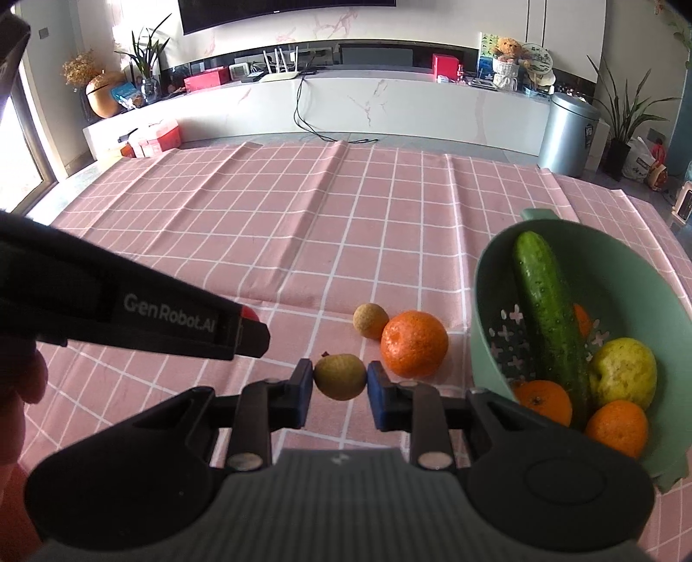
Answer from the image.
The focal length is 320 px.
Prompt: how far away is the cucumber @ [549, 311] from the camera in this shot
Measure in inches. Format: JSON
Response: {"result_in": 6.6}

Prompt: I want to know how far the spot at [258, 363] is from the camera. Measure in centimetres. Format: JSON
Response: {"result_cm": 22.9}

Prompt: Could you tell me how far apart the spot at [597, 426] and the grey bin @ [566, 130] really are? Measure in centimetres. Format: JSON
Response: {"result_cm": 144.4}

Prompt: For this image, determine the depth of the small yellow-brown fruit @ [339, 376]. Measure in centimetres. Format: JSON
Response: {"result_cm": 12.7}

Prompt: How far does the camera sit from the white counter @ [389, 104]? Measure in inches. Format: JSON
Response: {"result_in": 53.8}

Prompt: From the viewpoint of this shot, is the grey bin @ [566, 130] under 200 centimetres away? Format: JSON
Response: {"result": true}

